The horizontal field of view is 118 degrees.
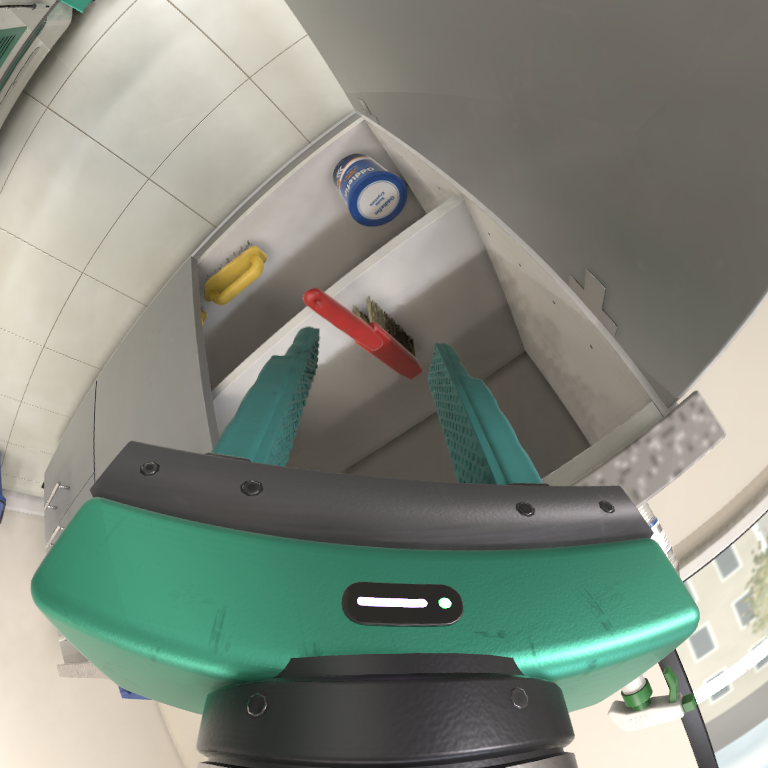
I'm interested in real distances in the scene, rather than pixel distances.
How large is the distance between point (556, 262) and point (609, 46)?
0.680 feet

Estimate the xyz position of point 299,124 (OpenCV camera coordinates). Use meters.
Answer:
(-0.184, -0.566, 0.660)

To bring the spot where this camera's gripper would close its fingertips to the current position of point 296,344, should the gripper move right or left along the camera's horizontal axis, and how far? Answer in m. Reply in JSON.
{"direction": "left", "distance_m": 0.037}

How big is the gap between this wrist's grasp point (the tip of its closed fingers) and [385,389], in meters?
0.496

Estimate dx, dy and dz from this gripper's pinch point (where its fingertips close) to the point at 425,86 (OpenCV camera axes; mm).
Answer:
(42, -248, 47)

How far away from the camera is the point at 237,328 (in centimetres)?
85.8

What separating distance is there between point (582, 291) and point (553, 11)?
21.0cm

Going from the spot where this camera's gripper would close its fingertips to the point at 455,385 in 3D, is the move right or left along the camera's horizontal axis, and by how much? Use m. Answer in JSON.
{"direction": "right", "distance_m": 0.035}

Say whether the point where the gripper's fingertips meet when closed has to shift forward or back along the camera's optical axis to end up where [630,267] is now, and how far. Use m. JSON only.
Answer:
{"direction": "back", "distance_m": 0.029}

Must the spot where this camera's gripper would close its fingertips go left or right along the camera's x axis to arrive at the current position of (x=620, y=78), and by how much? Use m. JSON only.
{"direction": "right", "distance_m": 0.099}

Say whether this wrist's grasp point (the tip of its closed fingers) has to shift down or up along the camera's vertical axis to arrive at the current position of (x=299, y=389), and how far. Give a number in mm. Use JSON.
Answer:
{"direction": "down", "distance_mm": 18}

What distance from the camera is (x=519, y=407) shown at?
0.795 metres

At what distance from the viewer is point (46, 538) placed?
2.583ft

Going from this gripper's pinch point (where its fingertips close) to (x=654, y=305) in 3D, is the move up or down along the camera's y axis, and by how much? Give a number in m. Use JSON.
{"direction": "up", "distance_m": 0.030}

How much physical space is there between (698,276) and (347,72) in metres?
0.535

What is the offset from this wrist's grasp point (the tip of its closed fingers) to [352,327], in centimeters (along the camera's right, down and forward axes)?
(-3.0, -4.7, 20.4)

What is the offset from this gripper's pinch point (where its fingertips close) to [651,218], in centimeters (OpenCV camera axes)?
(13.4, -6.4, -7.3)

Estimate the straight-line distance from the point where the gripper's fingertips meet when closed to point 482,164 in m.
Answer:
0.213

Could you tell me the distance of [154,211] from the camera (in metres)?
0.668

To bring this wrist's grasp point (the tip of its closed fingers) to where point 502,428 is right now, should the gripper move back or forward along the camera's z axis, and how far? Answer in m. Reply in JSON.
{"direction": "back", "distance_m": 0.080}
